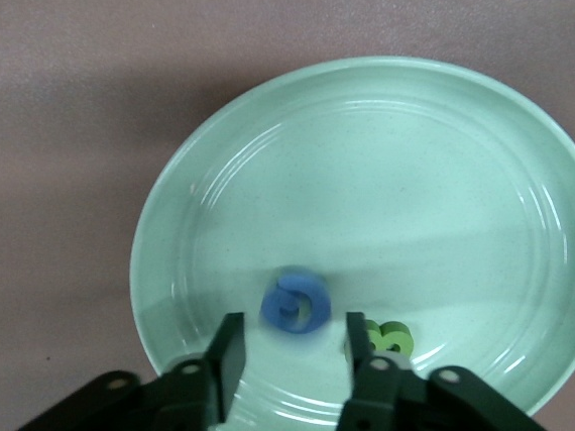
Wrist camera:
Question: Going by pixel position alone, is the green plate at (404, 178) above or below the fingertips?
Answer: above

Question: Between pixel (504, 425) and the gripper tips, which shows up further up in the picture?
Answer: the gripper tips

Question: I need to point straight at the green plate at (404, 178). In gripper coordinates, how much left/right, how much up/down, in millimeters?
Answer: right: 47 millimeters, then up: 64 millimeters

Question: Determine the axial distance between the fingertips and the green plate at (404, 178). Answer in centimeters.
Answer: 1.1 centimeters

